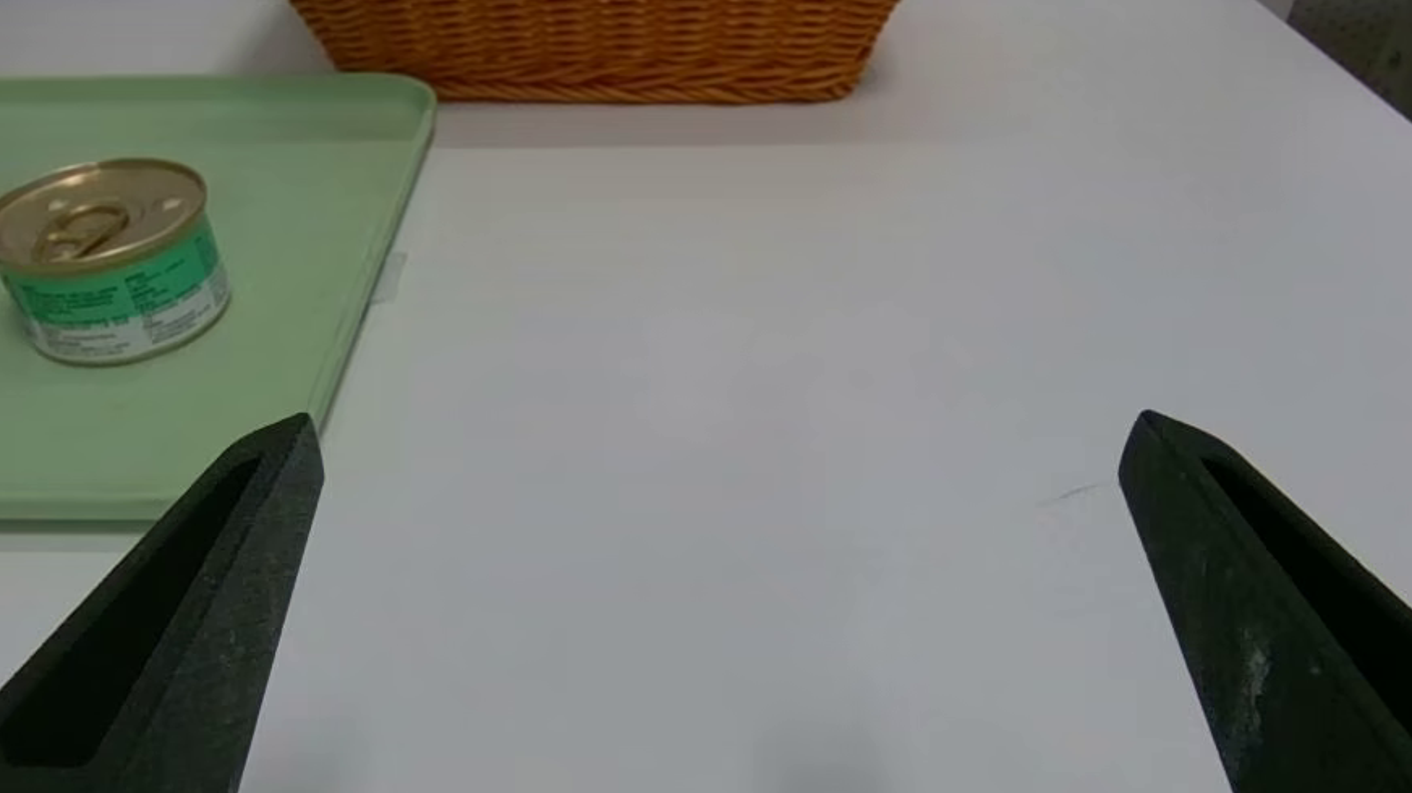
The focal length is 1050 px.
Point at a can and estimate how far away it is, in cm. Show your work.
Location: (102, 261)
Opposite edges: (5, 287), (214, 238)
Size in the image = √((214 - 5)² + (287 - 238)²) = 215 px
True size ≈ 5.8 cm
Depth = focal length · true size / size in the image = 1050 · 5.8 / 215 = 28.3 cm
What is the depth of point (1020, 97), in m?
0.45
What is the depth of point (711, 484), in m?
0.27
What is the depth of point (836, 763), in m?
0.21
